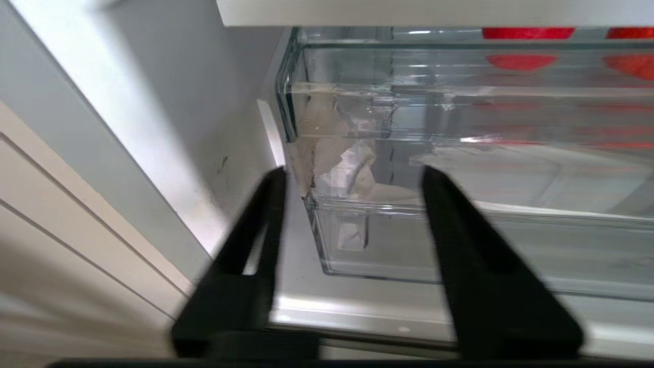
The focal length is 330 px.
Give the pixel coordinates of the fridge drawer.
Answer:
(409, 153)

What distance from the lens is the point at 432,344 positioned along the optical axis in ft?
0.82

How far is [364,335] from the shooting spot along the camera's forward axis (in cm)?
25.9
